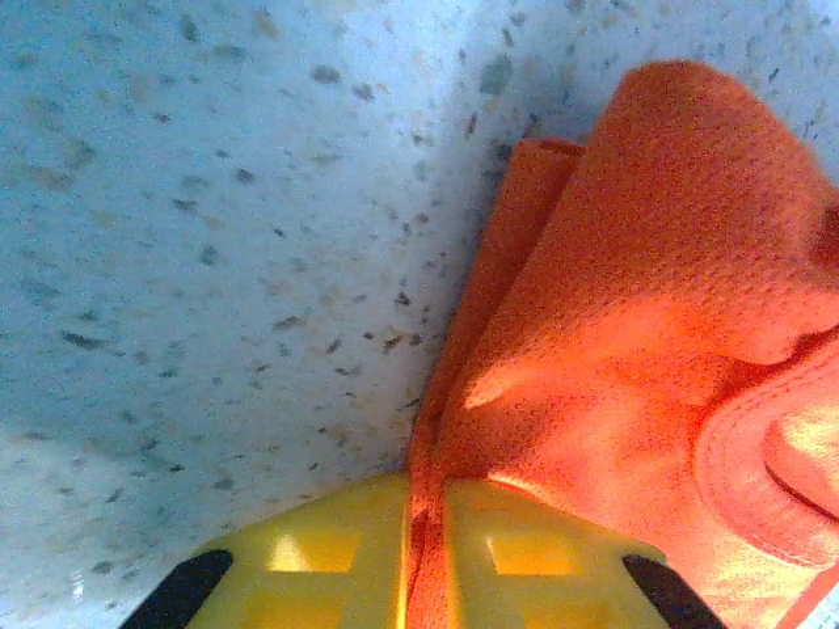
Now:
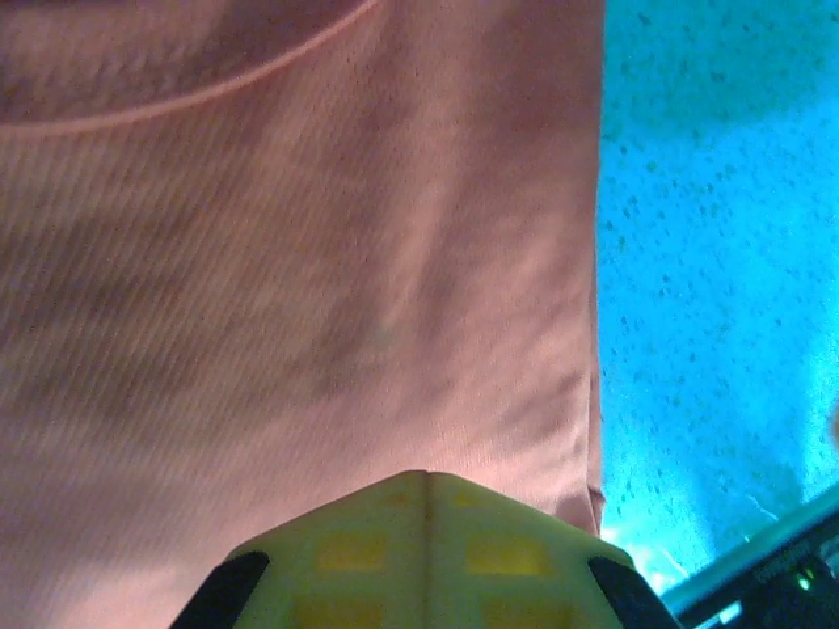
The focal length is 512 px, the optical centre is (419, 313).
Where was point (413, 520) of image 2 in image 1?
on the gripper
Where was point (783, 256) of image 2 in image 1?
out of view
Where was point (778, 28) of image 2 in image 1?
out of view
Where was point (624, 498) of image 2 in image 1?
out of view
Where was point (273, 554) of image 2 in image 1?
on the gripper
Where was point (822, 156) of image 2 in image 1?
out of view
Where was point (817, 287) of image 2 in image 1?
out of view
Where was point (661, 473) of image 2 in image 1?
out of view
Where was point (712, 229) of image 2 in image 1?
out of view
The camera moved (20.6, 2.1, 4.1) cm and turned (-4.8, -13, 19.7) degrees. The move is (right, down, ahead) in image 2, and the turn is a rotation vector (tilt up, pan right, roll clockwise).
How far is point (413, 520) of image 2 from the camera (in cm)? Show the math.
Same point in image 1: it moves with the camera, so can't triangulate
Depth ~ 7.1 cm
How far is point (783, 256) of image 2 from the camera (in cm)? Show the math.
Same point in image 1: out of view, so can't triangulate
Depth ~ 20.2 cm
